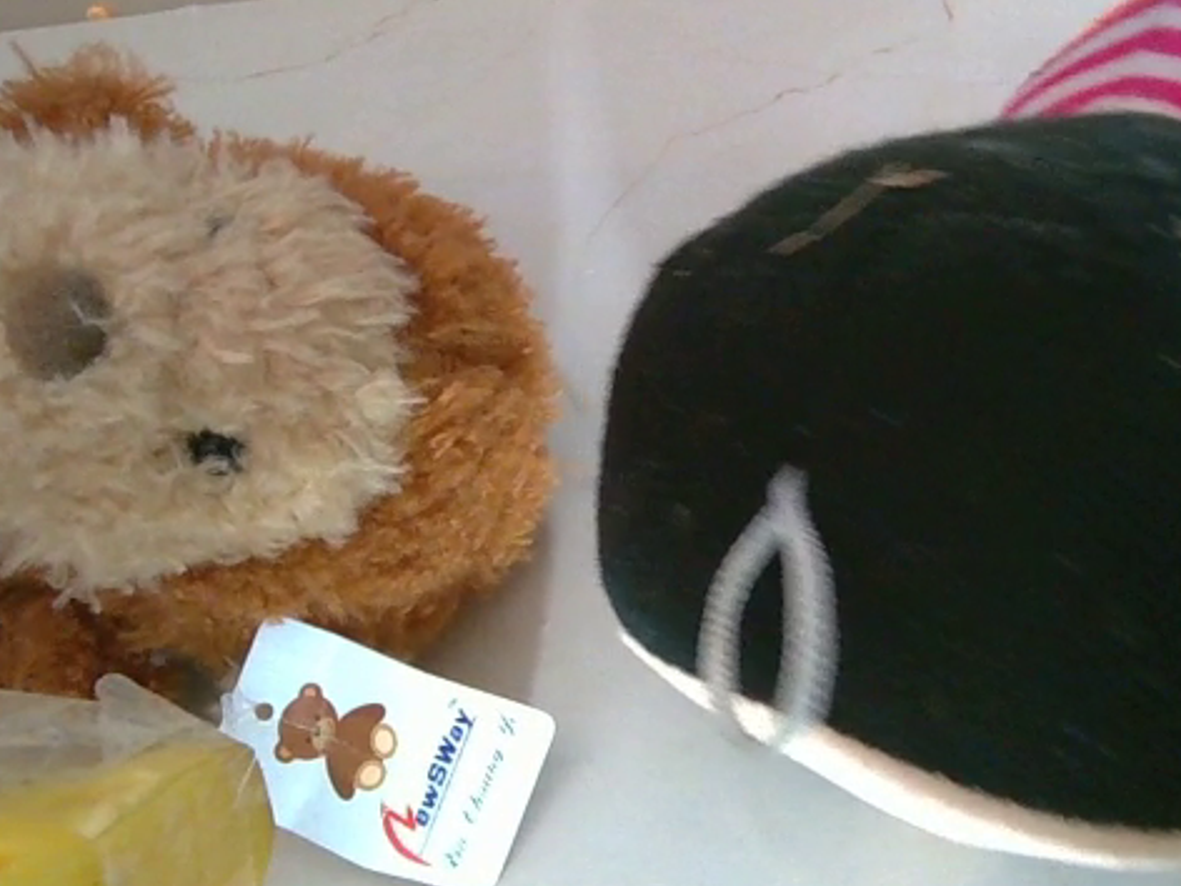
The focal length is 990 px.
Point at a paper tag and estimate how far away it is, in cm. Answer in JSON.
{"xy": [396, 787], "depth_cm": 16.6}
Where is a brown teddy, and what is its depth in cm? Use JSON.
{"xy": [196, 451], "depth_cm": 15.5}
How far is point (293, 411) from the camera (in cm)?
15.6
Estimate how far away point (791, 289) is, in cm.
11.1
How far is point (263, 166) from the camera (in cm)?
14.7
